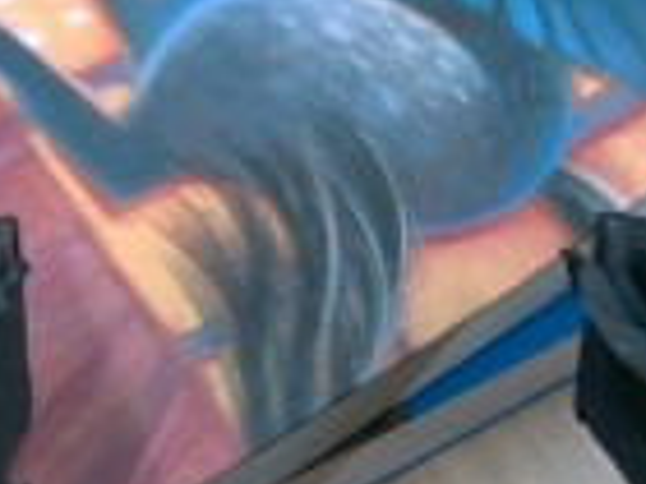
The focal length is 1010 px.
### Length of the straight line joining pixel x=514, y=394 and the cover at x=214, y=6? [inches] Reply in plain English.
From pixel x=514, y=394 to the cover at x=214, y=6 it is 2.8 inches.

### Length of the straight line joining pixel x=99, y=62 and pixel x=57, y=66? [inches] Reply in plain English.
From pixel x=99, y=62 to pixel x=57, y=66 it is 0.2 inches.

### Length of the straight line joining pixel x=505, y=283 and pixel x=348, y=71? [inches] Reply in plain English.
From pixel x=505, y=283 to pixel x=348, y=71 it is 1.4 inches.

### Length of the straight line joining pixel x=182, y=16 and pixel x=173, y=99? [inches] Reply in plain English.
From pixel x=182, y=16 to pixel x=173, y=99 it is 0.6 inches.

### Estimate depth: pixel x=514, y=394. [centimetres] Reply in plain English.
From where the picture was taken, pixel x=514, y=394 is about 15.4 centimetres away.

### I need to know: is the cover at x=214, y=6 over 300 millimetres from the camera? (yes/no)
no

